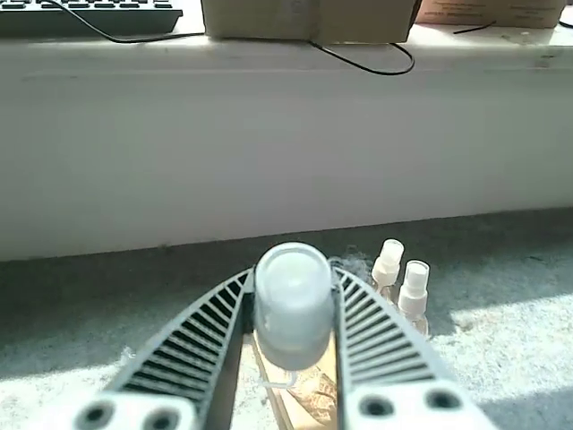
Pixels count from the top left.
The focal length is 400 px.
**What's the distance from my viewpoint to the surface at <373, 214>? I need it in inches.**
22.3 in

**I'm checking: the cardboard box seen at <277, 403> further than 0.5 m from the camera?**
Nope

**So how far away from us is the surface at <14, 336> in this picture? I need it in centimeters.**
42.1 cm

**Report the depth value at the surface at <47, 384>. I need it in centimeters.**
38.4 cm

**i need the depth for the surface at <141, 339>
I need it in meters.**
0.424 m

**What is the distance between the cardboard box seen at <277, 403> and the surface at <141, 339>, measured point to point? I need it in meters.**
0.156 m

